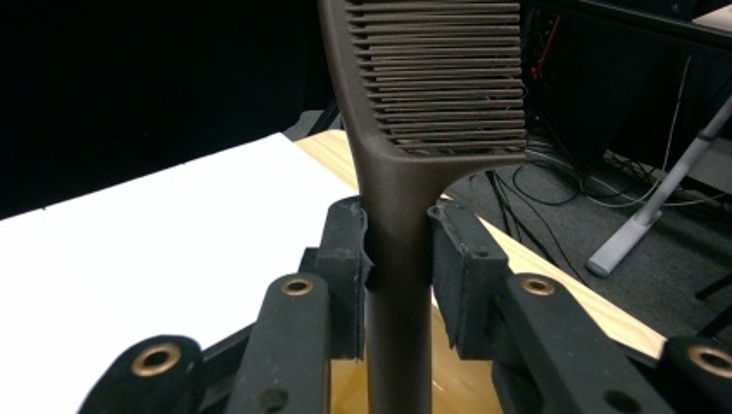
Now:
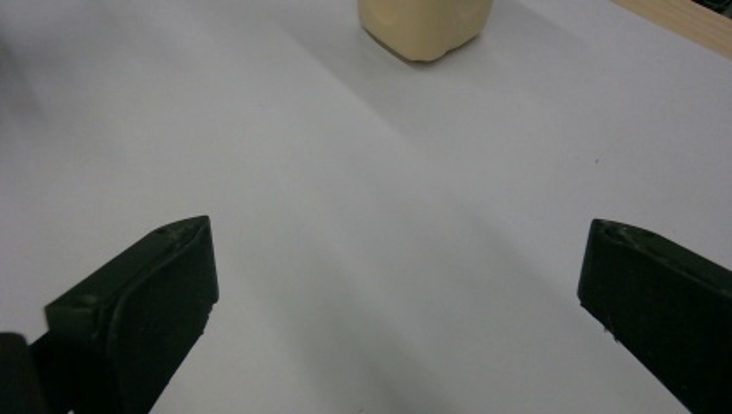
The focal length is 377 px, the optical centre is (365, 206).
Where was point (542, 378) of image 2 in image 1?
out of view
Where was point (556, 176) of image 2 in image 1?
out of view
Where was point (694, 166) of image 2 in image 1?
out of view
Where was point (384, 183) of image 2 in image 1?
out of view
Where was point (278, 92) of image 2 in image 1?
out of view
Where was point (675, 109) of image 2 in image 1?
out of view
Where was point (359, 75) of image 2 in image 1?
out of view
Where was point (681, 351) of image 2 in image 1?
on the gripper
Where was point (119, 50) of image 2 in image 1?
out of view
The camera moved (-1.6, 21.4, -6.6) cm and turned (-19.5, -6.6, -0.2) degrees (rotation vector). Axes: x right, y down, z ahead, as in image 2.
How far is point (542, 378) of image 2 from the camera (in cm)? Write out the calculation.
Match in image 1: out of view, so can't triangulate
Depth by eye ~ 17.3 cm
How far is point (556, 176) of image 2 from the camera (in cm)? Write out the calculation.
Match in image 1: out of view, so can't triangulate
Depth by eye ~ 23.0 cm
